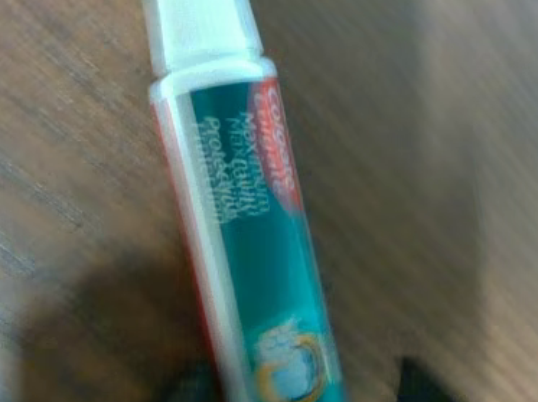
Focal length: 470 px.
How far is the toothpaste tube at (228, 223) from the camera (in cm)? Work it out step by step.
Physical span ~ 2.3 cm
Edges: (185, 233), (304, 207)
Apparent span = sqrt((304 - 185)**2 + (233 - 207)**2) = 122 px
Depth = focal length * physical span / apparent span = 470 * 2.3 / 122 = 8.9 cm
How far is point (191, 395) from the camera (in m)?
0.086
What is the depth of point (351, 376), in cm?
11.5
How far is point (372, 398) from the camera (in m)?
0.117
